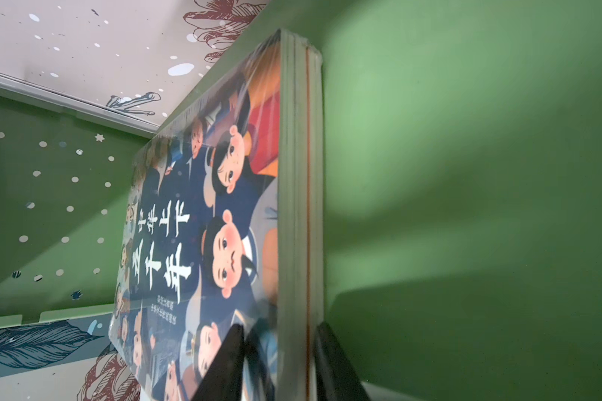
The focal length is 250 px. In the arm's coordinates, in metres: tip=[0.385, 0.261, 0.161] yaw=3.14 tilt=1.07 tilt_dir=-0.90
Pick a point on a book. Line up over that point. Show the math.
Book: at (222, 259)
Going straight down, the gripper lands at: (276, 335)
Offset right in the picture ≈ -0.025 m
Offset up in the picture ≈ 0.026 m
Picture right, in the arm's axes = (cos(yaw), sin(yaw)) = (cos(3.14), sin(3.14)) = (-1.000, 0.002)
Picture up, in the arm's axes = (-sin(yaw), cos(yaw)) = (-0.002, -1.000)
Move = offset right · picture right + offset up · picture up = -0.025 · (-1.000, 0.002) + 0.026 · (-0.002, -1.000) = (0.025, -0.026) m
Target = tip + move = (0.385, 0.261) + (0.025, -0.026) = (0.410, 0.235) m
Length of the move = √(0.025² + (-0.026)²) = 0.036 m
Already lined up (within 0.02 m)? 0.036 ≥ 0.02, so no
